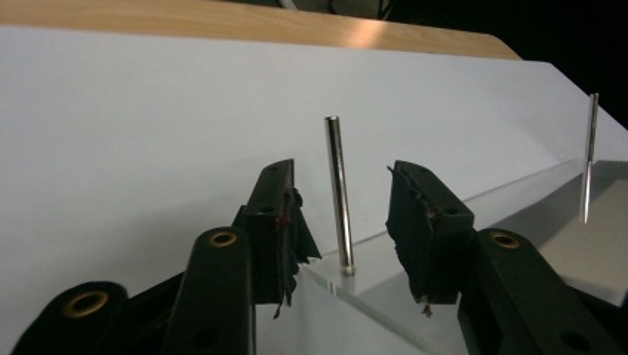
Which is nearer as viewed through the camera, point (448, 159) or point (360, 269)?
point (360, 269)

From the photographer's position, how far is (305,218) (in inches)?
6.35

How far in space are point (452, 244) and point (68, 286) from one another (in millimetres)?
123

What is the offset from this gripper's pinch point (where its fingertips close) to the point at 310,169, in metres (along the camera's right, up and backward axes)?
(-0.012, 0.011, -0.070)

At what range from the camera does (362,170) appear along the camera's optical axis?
0.198 meters

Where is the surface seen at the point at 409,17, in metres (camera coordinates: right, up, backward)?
(0.379, 0.625, -1.244)

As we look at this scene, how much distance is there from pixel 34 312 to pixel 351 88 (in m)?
0.219

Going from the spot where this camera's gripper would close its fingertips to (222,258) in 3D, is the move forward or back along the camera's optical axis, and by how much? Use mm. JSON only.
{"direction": "back", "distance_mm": 47}

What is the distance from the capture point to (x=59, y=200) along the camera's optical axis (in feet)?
0.405

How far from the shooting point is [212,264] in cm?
6.3

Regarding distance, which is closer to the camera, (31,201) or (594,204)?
(31,201)

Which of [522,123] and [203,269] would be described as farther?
[522,123]

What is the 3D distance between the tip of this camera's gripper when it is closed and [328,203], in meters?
0.060

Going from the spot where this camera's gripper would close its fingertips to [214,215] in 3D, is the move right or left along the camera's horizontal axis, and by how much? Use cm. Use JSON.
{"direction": "left", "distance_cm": 5.5}

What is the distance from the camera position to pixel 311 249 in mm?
143

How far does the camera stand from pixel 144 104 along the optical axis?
0.165 meters

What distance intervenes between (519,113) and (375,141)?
0.222 m

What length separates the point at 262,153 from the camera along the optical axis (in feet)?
0.579

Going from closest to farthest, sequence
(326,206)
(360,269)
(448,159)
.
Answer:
(360,269)
(326,206)
(448,159)

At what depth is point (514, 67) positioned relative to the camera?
43.4 centimetres

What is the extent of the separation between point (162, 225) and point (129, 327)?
8.2 centimetres

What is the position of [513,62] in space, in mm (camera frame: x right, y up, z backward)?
(279, 159, -442)

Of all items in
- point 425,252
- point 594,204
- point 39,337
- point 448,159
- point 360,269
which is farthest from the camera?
point 594,204

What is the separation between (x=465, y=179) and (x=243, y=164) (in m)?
0.162

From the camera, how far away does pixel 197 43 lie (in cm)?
20.9

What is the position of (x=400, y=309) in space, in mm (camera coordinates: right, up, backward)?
(37, -55, -132)

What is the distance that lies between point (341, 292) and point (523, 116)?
328 millimetres
